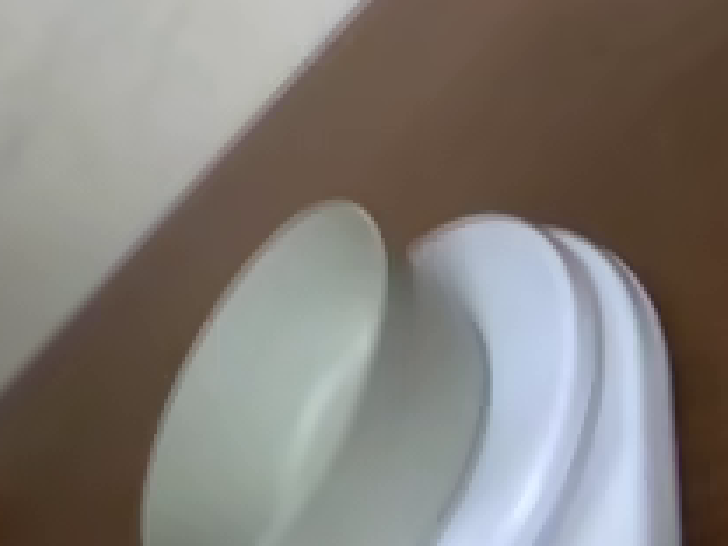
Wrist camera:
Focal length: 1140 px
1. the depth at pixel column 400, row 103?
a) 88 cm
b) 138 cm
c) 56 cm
c
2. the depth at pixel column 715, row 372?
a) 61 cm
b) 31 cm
b
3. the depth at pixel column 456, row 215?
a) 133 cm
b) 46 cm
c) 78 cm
b
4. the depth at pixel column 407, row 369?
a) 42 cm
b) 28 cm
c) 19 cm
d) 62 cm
b
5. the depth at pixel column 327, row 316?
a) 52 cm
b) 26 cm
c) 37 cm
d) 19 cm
c
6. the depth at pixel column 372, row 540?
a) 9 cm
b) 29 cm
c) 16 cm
b
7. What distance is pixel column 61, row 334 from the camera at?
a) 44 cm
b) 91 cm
b
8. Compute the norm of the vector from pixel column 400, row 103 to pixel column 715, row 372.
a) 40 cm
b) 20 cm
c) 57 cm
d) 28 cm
d
